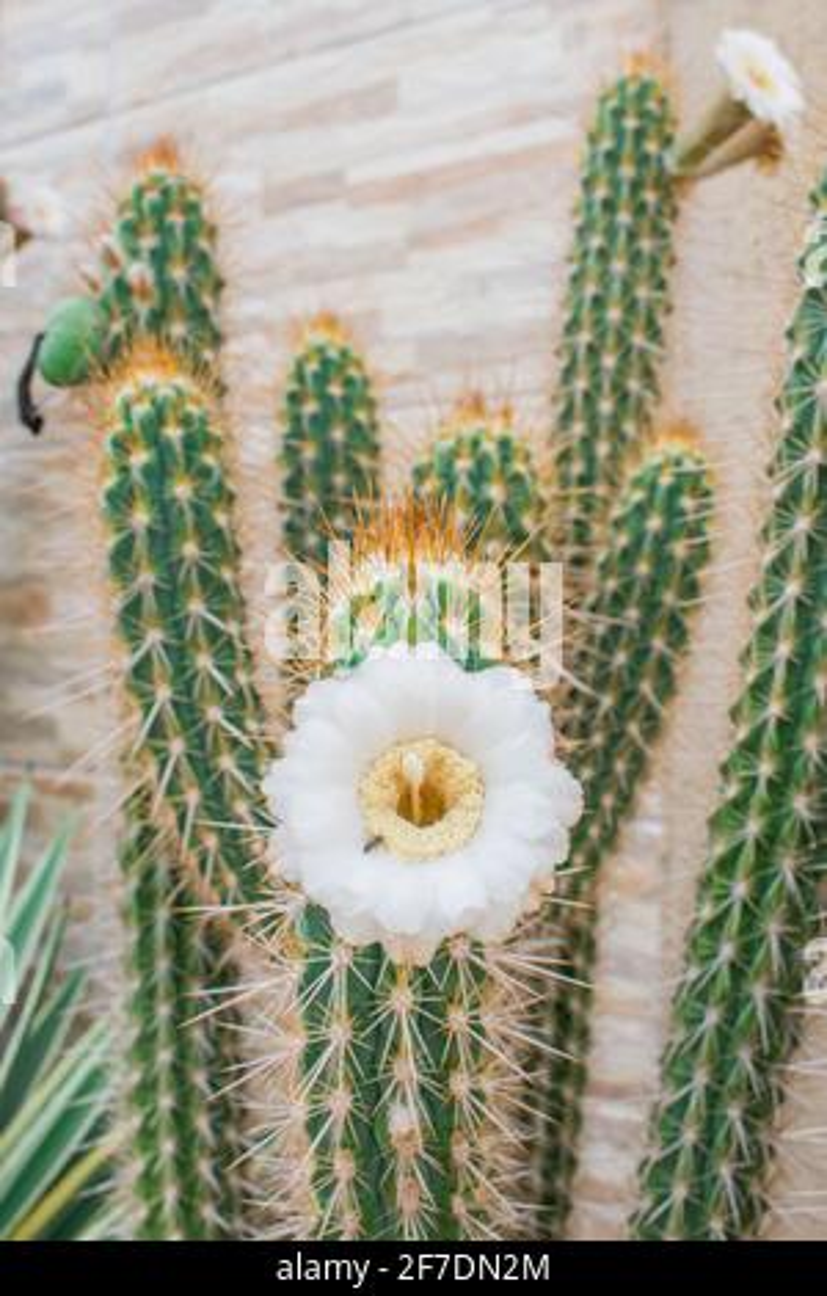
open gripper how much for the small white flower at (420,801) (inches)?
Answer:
~4.4 in.
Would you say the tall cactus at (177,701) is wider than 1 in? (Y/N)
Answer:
Y.
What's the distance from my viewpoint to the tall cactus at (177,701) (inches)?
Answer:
~44.0 in.
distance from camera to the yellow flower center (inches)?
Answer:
~34.3 in.
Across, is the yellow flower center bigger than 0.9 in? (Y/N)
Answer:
Y.
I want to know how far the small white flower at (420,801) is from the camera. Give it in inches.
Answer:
~34.3 in.
